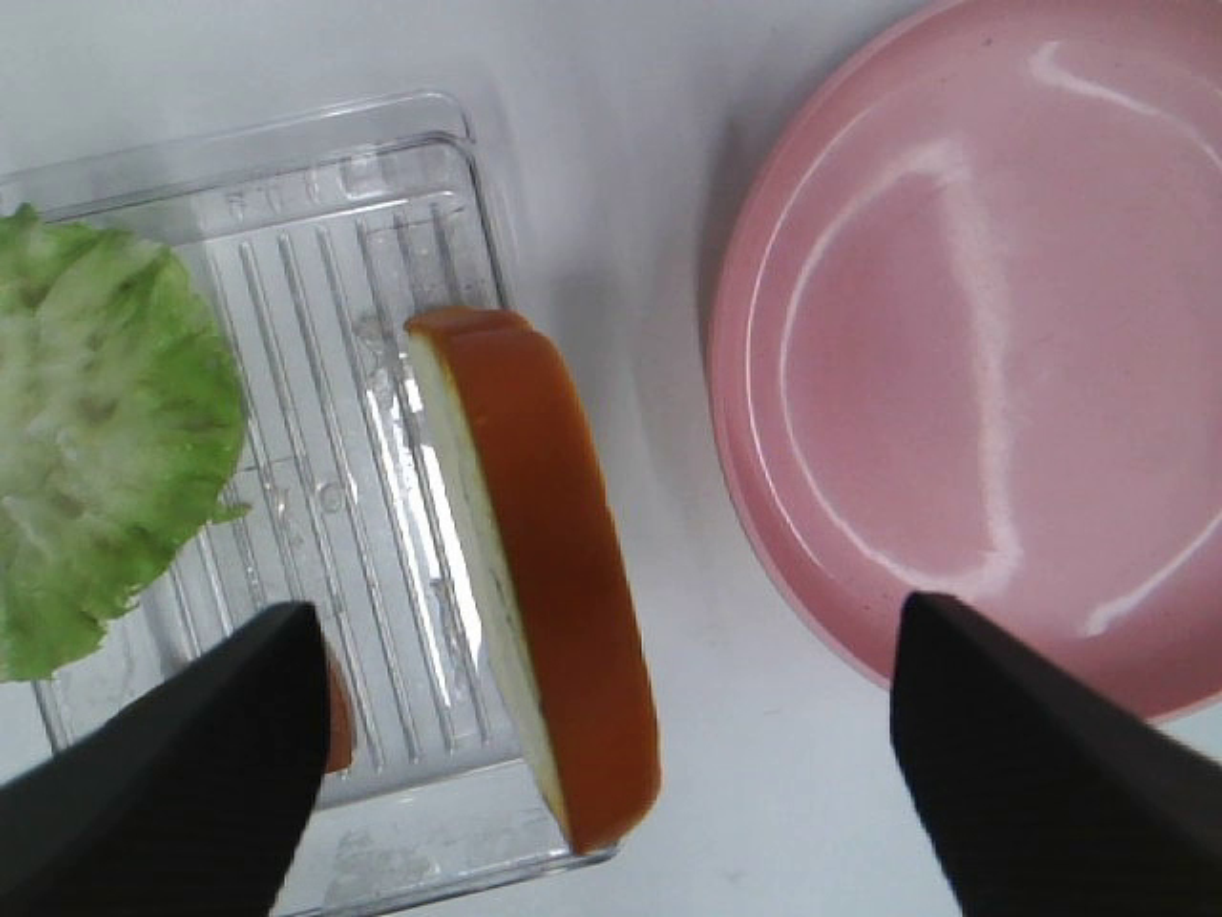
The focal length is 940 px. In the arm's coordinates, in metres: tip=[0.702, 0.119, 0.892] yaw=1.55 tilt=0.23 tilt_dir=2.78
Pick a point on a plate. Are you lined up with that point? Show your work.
Plate: at (965, 367)
Going straight down, the gripper lands at: (590, 595)
Gap right in the image ≈ 0.122 m
Gap up in the image ≈ 0.025 m
Image right, in the arm's axes = (cos(yaw), sin(yaw)) = (cos(1.55), sin(1.55)) = (0.021, 1.000)
Image up, in the arm's axes = (-sin(yaw), cos(yaw)) = (-1.000, 0.021)
Move = gap right * image right + gap up * image up = 0.122 * (0.021, 1.000) + 0.025 * (-1.000, 0.021) = (-0.022, 0.123) m
New position = tip + move = (0.702, 0.119) + (-0.022, 0.123) = (0.680, 0.242) m
Length of the move = sqrt((-0.022)^2 + 0.123^2) = 0.125 m
Lined up (within 0.02 m)? 0.125 >= 0.02, so no
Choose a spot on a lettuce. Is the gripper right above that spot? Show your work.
Lettuce: at (121, 386)
Going straight down, the gripper lands at: (590, 595)
Gap right in the image ≈ -0.116 m
Gap up in the image ≈ 0.018 m
Image right, in the arm's axes = (cos(yaw), sin(yaw)) = (cos(1.55), sin(1.55)) = (0.021, 1.000)
Image up, in the arm's axes = (-sin(yaw), cos(yaw)) = (-1.000, 0.021)
Move = gap right * image right + gap up * image up = -0.116 * (0.021, 1.000) + 0.018 * (-1.000, 0.021) = (-0.020, -0.116) m
New position = tip + move = (0.702, 0.119) + (-0.020, -0.116) = (0.682, 0.003) m
Length of the move = sqrt((-0.020)^2 + (-0.116)^2) = 0.118 m
Lined up (within 0.02 m)? 0.118 >= 0.02, so no
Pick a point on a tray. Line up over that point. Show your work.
Tray: at (329, 224)
Going straight down, the gripper lands at: (590, 595)
Gap right in the image ≈ -0.065 m
Gap up in the image ≈ 0.063 m
Image right, in the arm's axes = (cos(yaw), sin(yaw)) = (cos(1.55), sin(1.55)) = (0.021, 1.000)
Image up, in the arm's axes = (-sin(yaw), cos(yaw)) = (-1.000, 0.021)
Move = gap right * image right + gap up * image up = -0.065 * (0.021, 1.000) + 0.063 * (-1.000, 0.021) = (-0.064, -0.064) m
New position = tip + move = (0.702, 0.119) + (-0.064, -0.064) = (0.638, 0.055) m
Length of the move = sqrt((-0.064)^2 + (-0.064)^2) = 0.091 m
Lined up before the move (within 0.02 m)? 0.091 >= 0.02, so no
